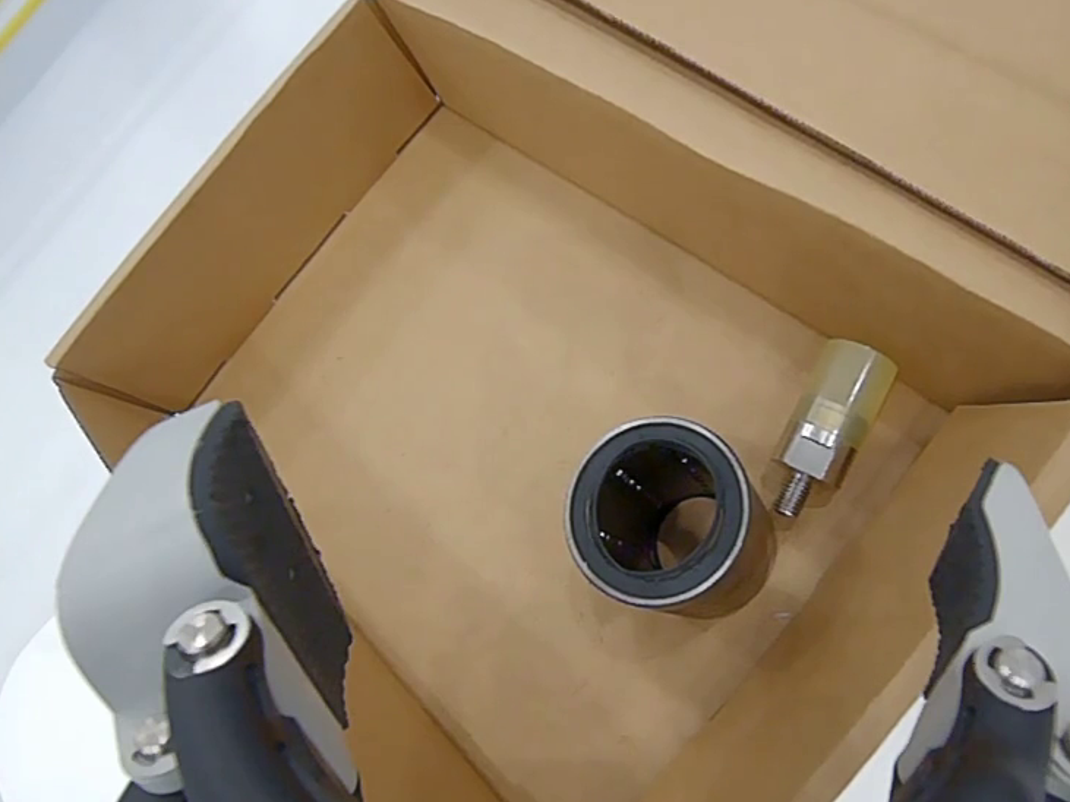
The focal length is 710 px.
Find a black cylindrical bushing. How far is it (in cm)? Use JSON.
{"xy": [657, 520], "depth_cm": 24.0}
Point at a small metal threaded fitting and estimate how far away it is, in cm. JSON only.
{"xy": [827, 426], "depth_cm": 22.3}
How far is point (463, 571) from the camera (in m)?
0.27
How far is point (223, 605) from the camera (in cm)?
8.3
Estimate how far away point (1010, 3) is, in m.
0.22
